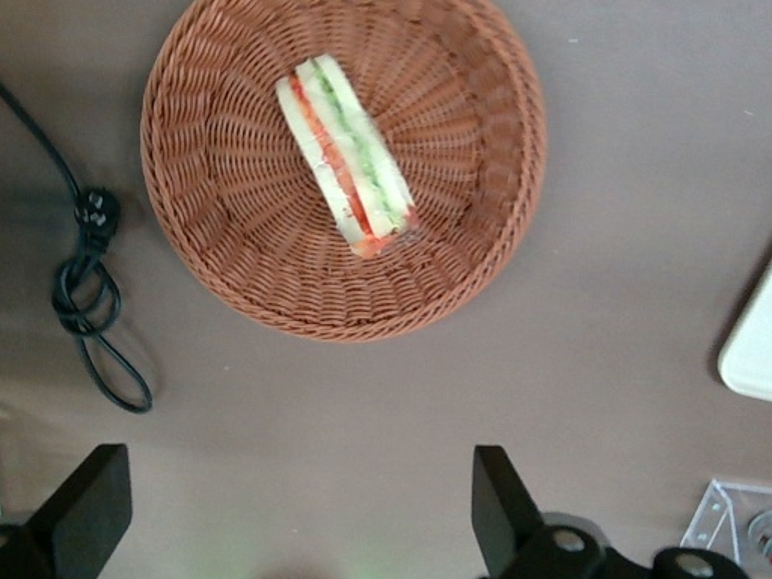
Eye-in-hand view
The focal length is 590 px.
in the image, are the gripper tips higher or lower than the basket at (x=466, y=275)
lower
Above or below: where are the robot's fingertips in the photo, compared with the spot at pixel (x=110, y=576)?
above
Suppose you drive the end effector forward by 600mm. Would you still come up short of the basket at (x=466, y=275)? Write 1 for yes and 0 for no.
0
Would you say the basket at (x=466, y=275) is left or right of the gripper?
right
